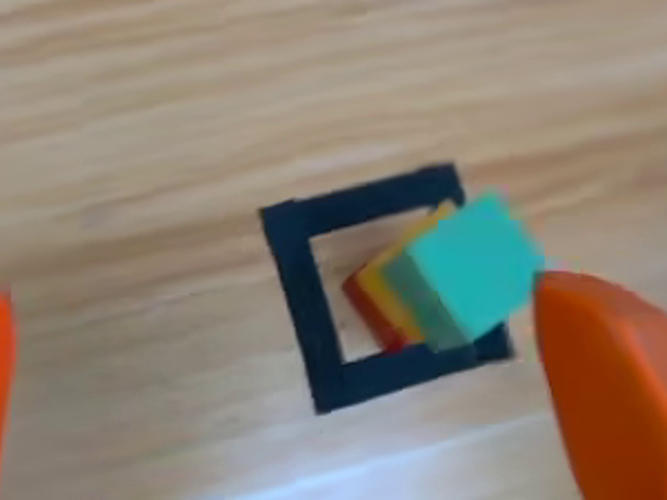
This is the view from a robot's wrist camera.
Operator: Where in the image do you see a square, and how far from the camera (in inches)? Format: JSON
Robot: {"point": [296, 307], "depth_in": 17}
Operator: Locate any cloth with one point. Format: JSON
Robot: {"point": null}
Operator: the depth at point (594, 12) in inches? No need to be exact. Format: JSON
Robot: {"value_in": 19}
